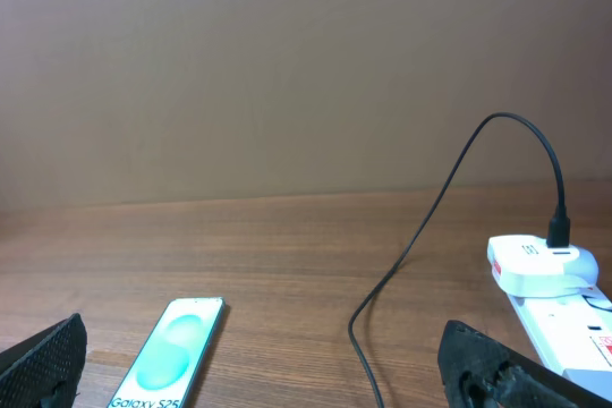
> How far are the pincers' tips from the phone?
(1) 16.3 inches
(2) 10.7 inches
(2)
